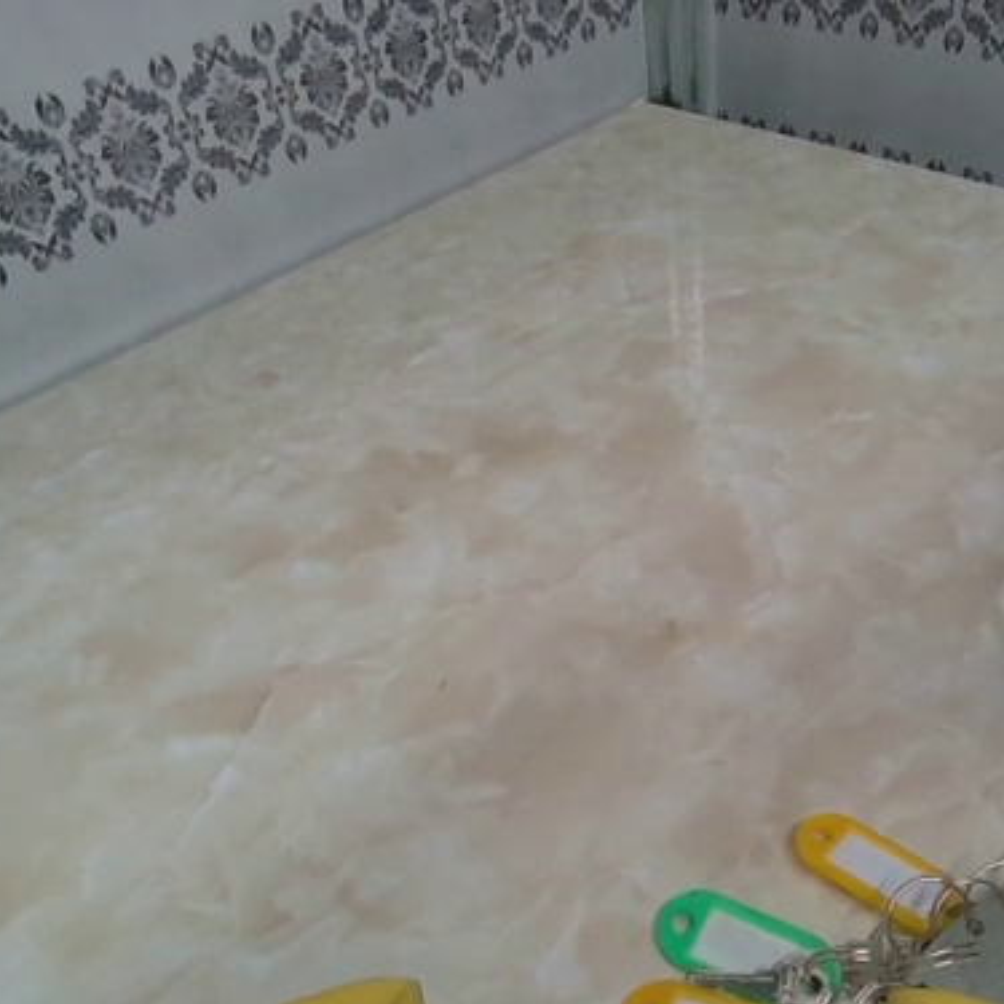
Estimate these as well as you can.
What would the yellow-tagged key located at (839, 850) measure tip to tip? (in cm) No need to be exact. approximately 4 cm
